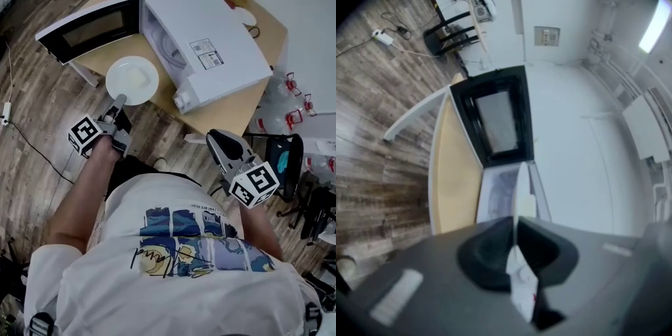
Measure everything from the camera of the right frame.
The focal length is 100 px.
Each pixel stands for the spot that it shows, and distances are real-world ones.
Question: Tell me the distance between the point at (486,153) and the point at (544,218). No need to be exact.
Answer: Approx. 319 mm.

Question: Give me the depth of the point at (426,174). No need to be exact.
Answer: Approx. 869 mm.

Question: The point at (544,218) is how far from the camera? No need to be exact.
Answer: Approx. 249 mm.

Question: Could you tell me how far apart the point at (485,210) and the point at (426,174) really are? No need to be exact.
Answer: Approx. 898 mm.

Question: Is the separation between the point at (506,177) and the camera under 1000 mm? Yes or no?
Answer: Yes.

